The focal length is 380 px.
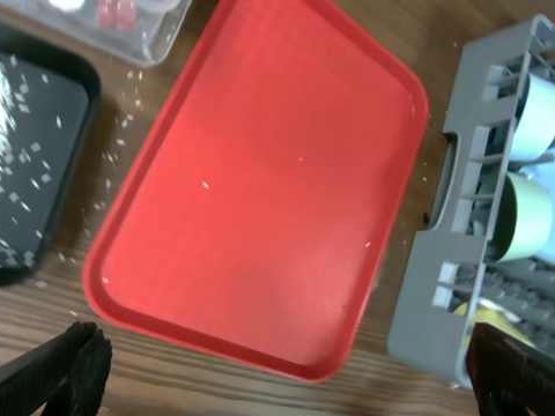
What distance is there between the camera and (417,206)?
1.663ft

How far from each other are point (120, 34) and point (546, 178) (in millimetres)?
586

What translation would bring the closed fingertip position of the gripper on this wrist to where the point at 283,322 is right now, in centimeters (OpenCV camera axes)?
(0.5, 9.2, 31.6)

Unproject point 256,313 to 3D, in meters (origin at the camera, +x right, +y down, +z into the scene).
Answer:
(-0.022, 0.112, 0.396)

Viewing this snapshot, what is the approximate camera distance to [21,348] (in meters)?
0.308

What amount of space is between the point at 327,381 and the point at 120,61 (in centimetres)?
40.5

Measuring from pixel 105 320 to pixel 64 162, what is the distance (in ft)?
0.463

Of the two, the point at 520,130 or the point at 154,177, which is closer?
the point at 154,177

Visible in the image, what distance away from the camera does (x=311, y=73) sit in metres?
0.434

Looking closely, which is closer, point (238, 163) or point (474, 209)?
point (238, 163)

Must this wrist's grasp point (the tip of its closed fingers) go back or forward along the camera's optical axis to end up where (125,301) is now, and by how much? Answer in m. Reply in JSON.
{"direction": "forward", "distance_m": 0.245}

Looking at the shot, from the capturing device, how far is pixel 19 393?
6.7cm

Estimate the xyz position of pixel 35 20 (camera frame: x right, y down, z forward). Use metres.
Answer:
(-0.202, -0.157, 0.317)

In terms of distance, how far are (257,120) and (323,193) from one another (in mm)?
112

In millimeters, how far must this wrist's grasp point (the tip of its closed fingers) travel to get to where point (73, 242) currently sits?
291

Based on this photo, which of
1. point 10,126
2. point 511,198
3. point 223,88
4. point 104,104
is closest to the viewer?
point 10,126

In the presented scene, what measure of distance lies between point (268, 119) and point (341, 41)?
0.146 meters

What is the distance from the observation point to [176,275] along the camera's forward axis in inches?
14.21

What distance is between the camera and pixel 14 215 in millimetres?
306

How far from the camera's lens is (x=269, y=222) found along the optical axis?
15.98 inches

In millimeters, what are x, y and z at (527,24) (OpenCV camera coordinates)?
(328, -241, 478)

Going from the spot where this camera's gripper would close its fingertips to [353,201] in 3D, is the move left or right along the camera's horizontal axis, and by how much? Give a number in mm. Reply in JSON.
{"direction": "right", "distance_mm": 91}

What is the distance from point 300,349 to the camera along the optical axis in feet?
1.377

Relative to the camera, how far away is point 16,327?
307mm

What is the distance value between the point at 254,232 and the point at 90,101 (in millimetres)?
196

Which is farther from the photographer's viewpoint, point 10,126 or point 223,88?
point 223,88

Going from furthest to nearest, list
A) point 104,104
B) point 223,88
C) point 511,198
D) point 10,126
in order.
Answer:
point 511,198 → point 223,88 → point 104,104 → point 10,126
